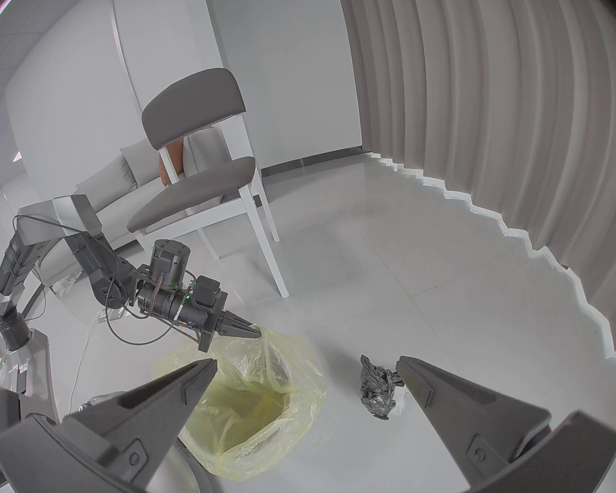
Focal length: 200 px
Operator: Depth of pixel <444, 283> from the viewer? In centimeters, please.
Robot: The depth is 59.5 cm.
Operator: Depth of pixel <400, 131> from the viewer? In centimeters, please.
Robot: The depth is 134.5 cm.
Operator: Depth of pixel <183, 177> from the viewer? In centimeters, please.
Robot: The depth is 110.8 cm.
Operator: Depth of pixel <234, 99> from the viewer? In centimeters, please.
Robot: The depth is 58.9 cm.
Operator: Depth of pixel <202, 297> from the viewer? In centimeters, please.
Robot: The depth is 25.9 cm.
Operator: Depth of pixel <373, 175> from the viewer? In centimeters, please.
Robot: The depth is 149.4 cm.
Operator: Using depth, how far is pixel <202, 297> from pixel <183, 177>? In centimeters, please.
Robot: Approximately 119.1 cm.
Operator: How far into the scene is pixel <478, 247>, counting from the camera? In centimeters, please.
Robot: Pixel <478, 247> sits about 68.6 cm away.
